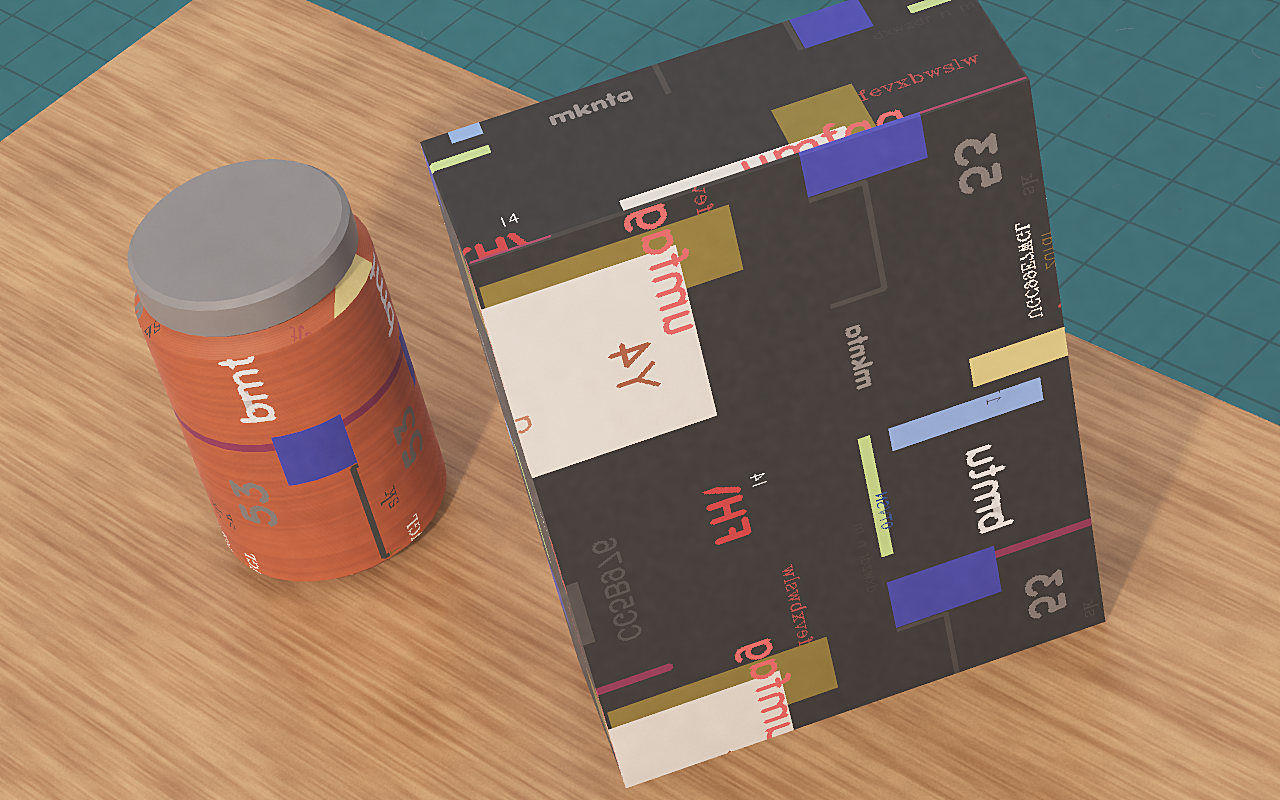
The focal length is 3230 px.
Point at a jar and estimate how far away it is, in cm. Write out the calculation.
Position in the image: (287, 369)
Edge pixels: (217, 168), (352, 574)
Span in pixels = sqrt((352 - 217)^2 + (574 - 168)^2) = 428 px
Actual span: about 14.3 cm
Distance from the camera = focal length * actual span / span in pixels = 3230 * 14.3 / 428 = 107.9 cm
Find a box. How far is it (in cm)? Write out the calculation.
Position in the image: (782, 370)
Edge pixels: (517, 461), (1059, 295)
Span in pixels = sqrt((1059 - 517)^2 + (461 - 295)^2) = 567 px
Actual span: about 16.1 cm
Distance from the camera = focal length * actual span / span in pixels = 3230 * 16.1 / 567 = 91.7 cm
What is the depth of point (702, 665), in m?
0.973
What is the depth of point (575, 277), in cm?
86.6
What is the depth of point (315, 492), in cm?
105.6
